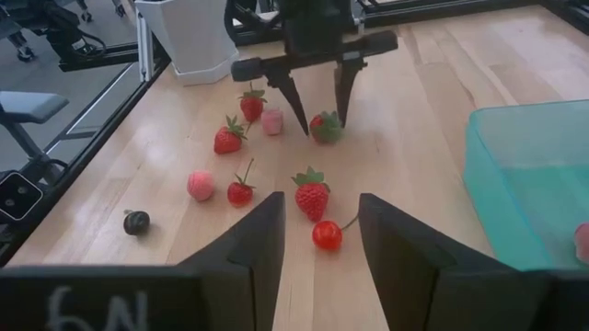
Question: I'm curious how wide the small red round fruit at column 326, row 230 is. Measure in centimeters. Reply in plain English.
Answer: A grasp on the small red round fruit at column 326, row 230 requires a jaw opening of about 2.5 cm.

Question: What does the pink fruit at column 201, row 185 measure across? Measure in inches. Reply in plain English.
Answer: The width across the pink fruit at column 201, row 185 works out to 1.1 in.

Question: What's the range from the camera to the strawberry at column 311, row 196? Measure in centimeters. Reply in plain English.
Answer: The estimated depth of the strawberry at column 311, row 196 from the camera is 27.5 cm.

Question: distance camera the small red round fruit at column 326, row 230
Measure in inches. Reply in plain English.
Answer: Relative to the camera, the small red round fruit at column 326, row 230 sits at a depth of 9.9 in.

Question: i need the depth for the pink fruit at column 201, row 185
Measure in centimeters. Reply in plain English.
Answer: The pink fruit at column 201, row 185 appears at a camera distance of 31.7 cm.

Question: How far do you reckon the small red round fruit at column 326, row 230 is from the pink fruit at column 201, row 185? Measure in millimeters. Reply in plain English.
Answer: The distance from the small red round fruit at column 326, row 230 to the pink fruit at column 201, row 185 is 146 mm.

